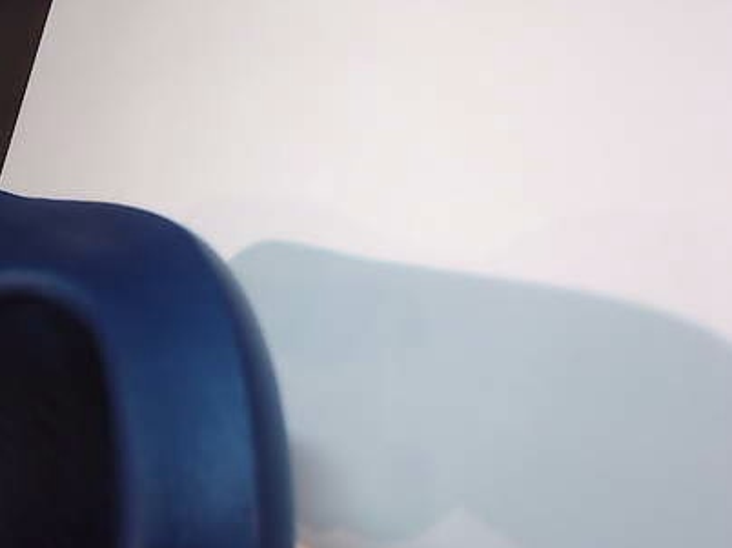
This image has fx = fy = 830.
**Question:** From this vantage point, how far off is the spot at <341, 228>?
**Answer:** roughly 37 cm

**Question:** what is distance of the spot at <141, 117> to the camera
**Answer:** roughly 58 cm

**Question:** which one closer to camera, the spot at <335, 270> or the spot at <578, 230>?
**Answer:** the spot at <578, 230>

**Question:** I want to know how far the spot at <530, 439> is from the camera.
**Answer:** roughly 26 cm

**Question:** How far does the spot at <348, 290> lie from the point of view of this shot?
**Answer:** roughly 35 cm

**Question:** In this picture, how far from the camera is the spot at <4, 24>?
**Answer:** roughly 268 cm

